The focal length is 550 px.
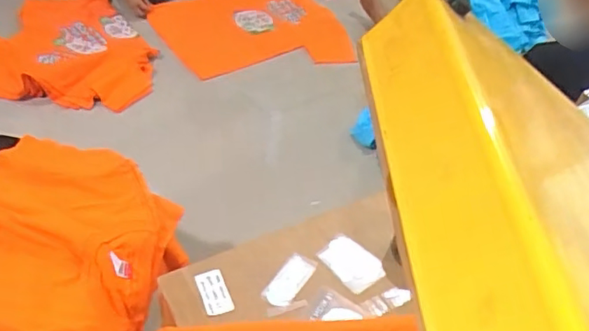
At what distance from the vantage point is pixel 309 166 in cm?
217.1

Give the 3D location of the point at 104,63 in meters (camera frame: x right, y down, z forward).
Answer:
(-0.570, -0.307, 1.636)

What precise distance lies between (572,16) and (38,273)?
1.179 m

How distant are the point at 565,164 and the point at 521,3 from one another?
230.5cm

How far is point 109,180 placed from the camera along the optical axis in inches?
35.00

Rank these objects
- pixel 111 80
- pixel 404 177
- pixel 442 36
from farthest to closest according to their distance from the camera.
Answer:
pixel 111 80 → pixel 404 177 → pixel 442 36

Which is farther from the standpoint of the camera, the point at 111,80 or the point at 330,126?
the point at 330,126

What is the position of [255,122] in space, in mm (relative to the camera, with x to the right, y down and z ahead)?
(-150, -166, 2090)

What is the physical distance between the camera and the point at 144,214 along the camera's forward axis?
2.938 ft

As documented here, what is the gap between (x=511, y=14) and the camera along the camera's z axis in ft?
7.587

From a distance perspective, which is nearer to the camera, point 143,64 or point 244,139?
point 143,64

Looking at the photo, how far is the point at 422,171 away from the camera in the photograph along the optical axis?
0.747 feet

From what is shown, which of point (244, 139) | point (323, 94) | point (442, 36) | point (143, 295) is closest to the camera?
point (442, 36)

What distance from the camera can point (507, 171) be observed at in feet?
0.709

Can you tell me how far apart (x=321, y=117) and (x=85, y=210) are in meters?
1.180

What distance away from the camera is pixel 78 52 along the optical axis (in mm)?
1681

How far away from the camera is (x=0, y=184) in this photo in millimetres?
895

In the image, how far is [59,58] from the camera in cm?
159.0

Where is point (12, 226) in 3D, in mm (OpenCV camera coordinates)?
(-434, 94, 836)

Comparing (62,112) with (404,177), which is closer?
(404,177)

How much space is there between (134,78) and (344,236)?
111.6 cm

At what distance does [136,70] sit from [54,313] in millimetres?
1033

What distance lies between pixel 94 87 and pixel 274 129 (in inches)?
28.13
